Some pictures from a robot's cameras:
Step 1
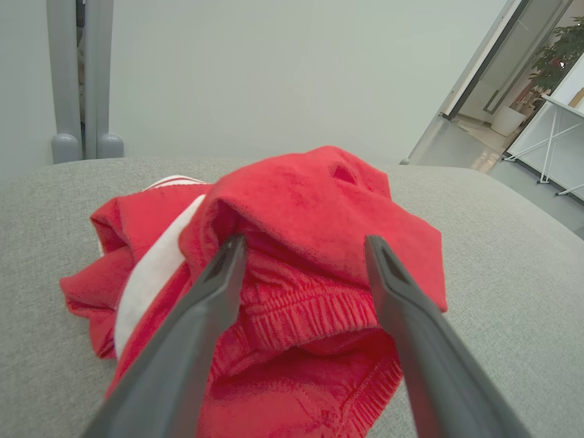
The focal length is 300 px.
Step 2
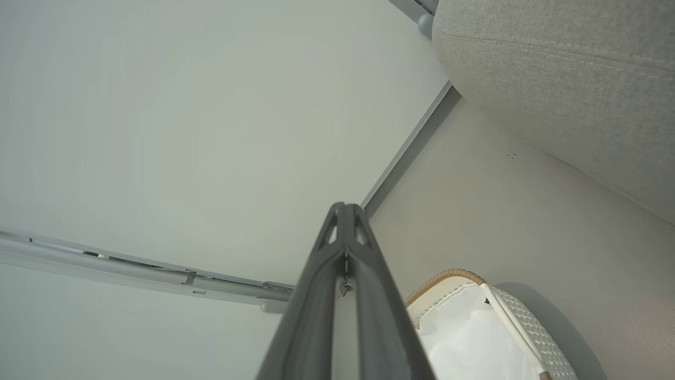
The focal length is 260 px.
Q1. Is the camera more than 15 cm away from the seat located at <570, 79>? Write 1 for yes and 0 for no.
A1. 1

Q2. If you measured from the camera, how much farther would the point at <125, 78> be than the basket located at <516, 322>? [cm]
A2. I'd say 23.4 cm.

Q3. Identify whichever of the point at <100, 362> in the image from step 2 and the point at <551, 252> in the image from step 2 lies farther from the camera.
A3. The point at <100, 362> in the image from step 2 is further away.

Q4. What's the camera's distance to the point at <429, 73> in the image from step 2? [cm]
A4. I'd say 64.4 cm.

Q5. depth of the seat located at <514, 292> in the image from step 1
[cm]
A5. Maybe 35.5 cm.

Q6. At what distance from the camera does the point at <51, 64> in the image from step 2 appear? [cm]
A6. 49.2 cm, roughly.

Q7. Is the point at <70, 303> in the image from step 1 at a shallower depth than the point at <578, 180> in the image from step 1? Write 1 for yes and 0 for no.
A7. 1

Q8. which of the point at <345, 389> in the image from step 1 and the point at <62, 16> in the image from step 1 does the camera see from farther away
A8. The point at <62, 16> in the image from step 1.

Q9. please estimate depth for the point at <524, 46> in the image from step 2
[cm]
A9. It's 21.5 cm away.

